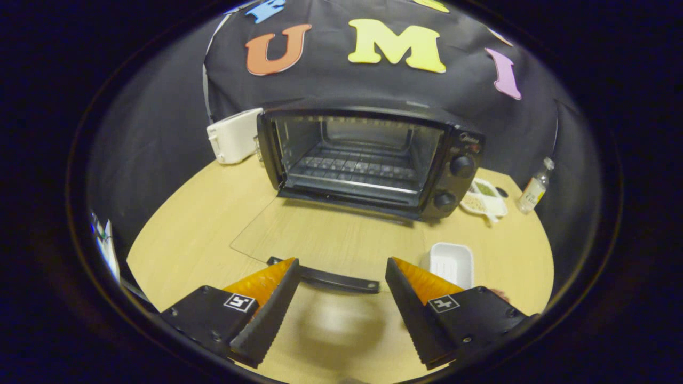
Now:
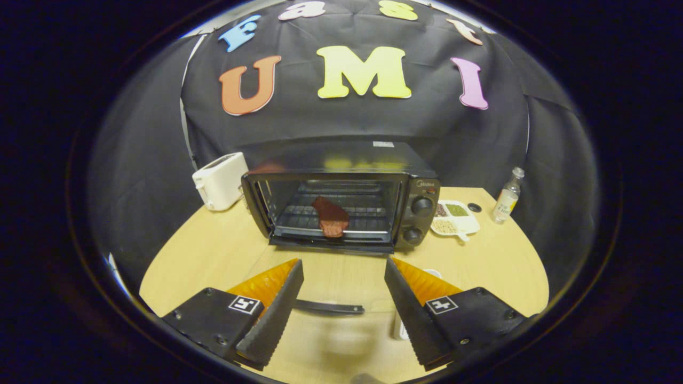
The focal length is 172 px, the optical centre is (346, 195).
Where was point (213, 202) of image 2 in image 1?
[224, 154]
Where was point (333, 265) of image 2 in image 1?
[348, 228]
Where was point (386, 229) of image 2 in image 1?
[415, 190]
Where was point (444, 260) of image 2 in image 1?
[471, 238]
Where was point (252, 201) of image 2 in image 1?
[266, 143]
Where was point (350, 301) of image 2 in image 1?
[364, 275]
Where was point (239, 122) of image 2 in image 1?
[262, 81]
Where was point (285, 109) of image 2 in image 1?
[313, 70]
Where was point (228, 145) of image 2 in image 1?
[248, 103]
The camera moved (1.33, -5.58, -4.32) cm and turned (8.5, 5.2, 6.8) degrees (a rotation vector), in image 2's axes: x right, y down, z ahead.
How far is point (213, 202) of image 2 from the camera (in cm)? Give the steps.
Same point in image 1: (224, 154)
Lens distortion: too large to triangulate
Estimated depth ≈ 43.9 cm
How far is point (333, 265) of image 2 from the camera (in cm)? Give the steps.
Same point in image 1: (348, 228)
Lens distortion: too large to triangulate
Estimated depth ≈ 31.8 cm
